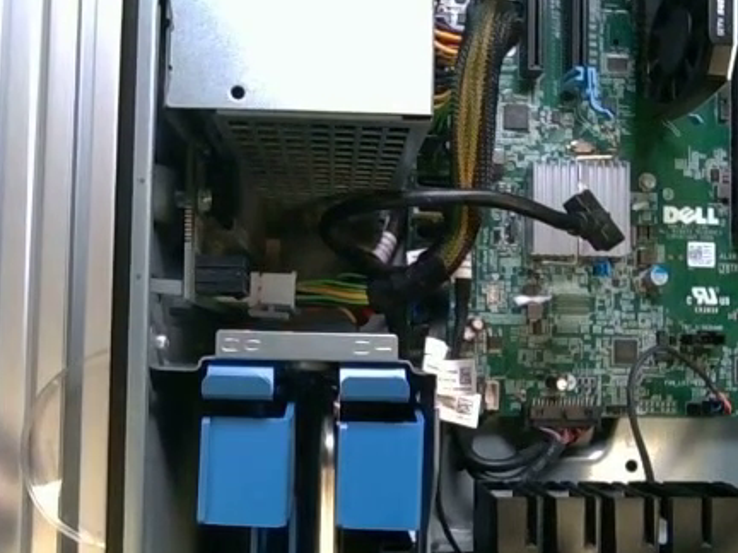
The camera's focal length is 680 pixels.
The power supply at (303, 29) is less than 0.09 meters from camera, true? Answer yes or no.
No.

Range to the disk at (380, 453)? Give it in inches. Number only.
6.4

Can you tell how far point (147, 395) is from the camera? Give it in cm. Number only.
14.9

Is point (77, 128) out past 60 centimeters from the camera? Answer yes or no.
No.

